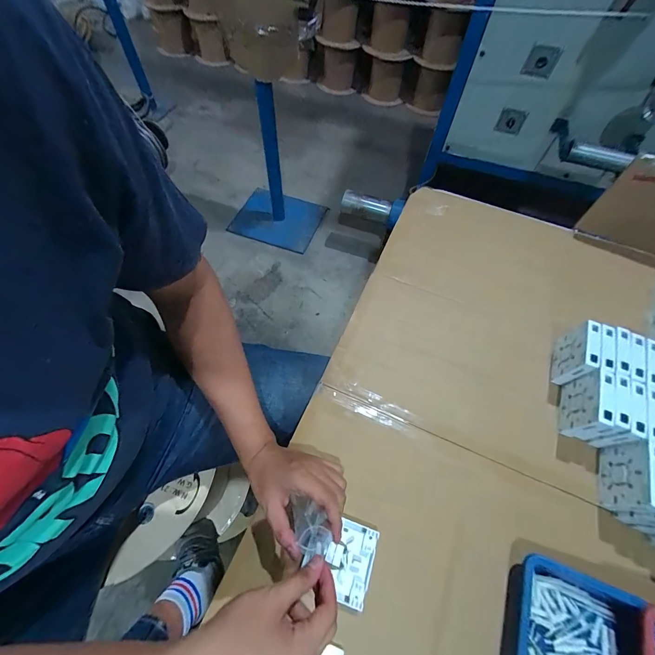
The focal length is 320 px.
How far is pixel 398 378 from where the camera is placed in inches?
22.07

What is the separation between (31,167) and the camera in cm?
17.2

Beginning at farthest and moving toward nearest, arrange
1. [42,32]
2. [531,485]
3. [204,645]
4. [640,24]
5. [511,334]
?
[640,24]
[511,334]
[531,485]
[204,645]
[42,32]

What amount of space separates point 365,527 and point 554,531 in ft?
0.89

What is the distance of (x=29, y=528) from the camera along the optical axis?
0.25 meters

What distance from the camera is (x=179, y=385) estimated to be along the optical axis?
451 mm

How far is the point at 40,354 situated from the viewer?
199mm

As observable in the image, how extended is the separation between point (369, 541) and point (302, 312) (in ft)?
3.74

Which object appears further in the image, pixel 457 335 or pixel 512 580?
pixel 457 335

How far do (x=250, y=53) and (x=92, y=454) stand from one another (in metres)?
1.30

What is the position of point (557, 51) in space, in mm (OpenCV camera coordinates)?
(738, -885, 1011)

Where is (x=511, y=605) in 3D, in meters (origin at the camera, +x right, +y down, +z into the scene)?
(0.238, 0.360, 0.408)

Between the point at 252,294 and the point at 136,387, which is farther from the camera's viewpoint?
the point at 252,294

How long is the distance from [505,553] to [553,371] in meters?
0.30

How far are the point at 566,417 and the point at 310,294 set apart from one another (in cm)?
116.1

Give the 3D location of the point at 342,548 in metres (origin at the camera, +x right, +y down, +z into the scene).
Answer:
(0.020, 0.293, 0.419)

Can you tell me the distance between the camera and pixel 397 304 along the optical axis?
629 millimetres

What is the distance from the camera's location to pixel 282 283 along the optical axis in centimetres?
156.9

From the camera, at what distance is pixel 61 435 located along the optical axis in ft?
0.73

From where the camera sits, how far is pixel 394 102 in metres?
2.36

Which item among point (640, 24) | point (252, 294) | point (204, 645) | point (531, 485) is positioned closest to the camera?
point (204, 645)

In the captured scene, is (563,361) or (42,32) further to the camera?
(563,361)

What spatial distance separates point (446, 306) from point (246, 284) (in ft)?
3.73
